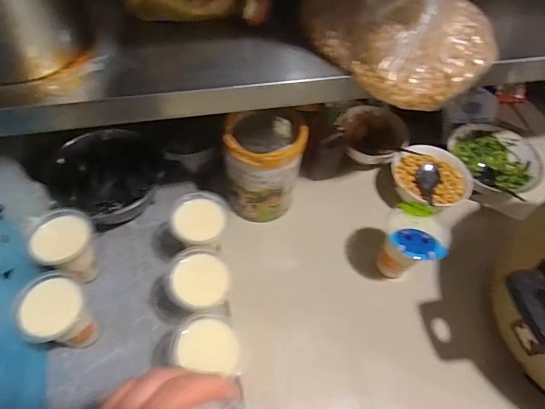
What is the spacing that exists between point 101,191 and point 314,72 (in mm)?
405

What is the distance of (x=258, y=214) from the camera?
66.5 centimetres

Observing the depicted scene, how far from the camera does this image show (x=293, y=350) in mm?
570

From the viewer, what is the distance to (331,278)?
0.645 m

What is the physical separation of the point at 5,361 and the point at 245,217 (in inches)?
15.55

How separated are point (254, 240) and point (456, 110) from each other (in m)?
0.515

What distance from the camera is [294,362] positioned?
55.9 cm

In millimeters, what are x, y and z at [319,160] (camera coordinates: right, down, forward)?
(88, -82, 703)

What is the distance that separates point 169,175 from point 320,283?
32.8cm

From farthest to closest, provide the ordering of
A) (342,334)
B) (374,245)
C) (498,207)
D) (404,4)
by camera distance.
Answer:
(498,207) > (374,245) > (342,334) > (404,4)

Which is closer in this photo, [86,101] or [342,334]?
[86,101]

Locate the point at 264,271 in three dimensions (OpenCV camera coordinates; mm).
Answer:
(-14, 116, 641)

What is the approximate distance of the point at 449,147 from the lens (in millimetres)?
776

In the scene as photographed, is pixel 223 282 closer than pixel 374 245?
Yes

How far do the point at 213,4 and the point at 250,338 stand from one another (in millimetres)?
488

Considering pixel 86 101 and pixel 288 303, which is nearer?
pixel 86 101

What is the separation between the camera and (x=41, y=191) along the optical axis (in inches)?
23.17

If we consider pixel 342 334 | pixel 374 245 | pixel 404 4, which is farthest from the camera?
pixel 374 245

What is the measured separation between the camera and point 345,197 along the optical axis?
73.1cm

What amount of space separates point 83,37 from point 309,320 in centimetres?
52.3

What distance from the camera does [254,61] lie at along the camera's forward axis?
603mm

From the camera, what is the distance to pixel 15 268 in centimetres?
49.5

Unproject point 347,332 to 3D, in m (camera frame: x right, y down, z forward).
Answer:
(0.117, 0.200, 0.584)
